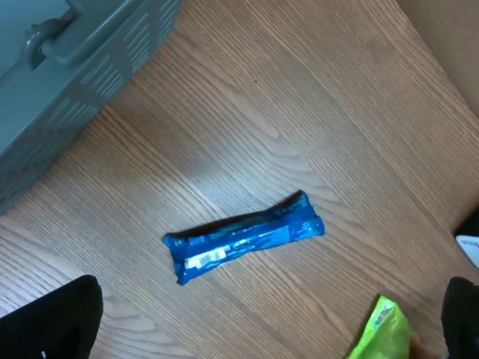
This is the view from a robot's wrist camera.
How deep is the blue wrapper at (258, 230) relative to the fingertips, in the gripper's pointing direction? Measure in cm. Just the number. 25.7
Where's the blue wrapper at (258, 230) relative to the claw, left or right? left
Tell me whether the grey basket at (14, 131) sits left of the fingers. yes
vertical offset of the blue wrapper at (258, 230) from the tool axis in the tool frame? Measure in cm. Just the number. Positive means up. -15.7
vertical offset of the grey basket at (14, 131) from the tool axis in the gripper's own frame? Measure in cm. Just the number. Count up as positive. 2.6
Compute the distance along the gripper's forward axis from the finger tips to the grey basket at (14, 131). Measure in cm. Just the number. 7.5
